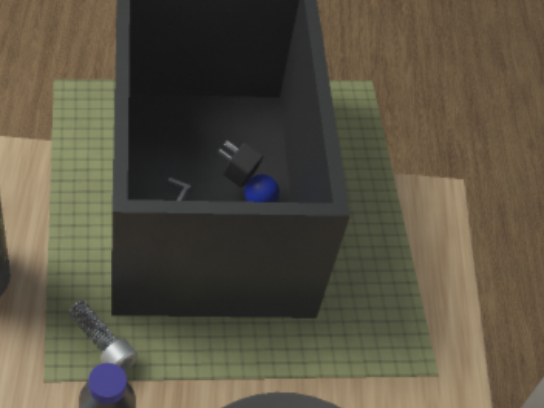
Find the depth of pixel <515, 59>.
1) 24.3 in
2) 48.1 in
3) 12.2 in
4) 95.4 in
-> 4
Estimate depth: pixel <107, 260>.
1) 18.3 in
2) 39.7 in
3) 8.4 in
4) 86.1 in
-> 2
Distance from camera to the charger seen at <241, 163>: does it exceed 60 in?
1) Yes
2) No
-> 2
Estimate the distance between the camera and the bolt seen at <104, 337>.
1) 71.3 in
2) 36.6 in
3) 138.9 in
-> 2
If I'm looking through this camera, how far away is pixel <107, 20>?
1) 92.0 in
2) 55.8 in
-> 1
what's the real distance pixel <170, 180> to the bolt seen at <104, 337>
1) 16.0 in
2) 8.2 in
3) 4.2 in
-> 2
